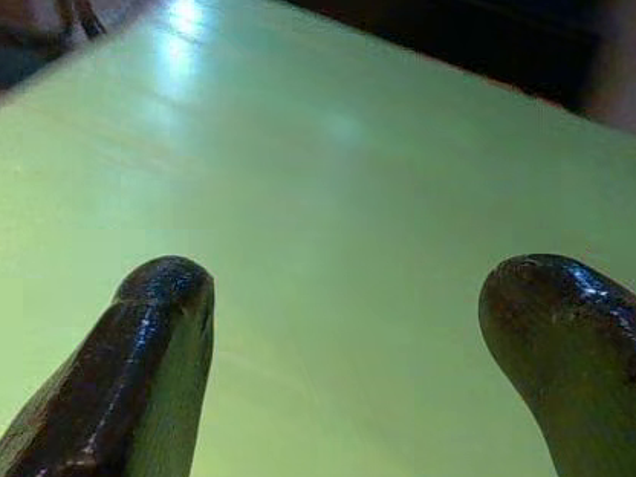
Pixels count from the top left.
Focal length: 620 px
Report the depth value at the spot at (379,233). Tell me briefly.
Looking through the camera, the spot at (379,233) is about 36.5 centimetres away.
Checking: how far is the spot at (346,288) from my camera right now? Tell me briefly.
Relative to the camera, the spot at (346,288) sits at a depth of 31.9 centimetres.
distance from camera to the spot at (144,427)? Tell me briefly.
The spot at (144,427) lies at roughly 6.5 centimetres from the camera.
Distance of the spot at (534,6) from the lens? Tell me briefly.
In this image, the depth of the spot at (534,6) is roughly 87.5 centimetres.
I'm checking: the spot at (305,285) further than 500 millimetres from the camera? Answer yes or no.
no
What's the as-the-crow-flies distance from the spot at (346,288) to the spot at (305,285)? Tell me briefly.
The estimated distance from the spot at (305,285) to the spot at (346,288) is 2.2 centimetres.
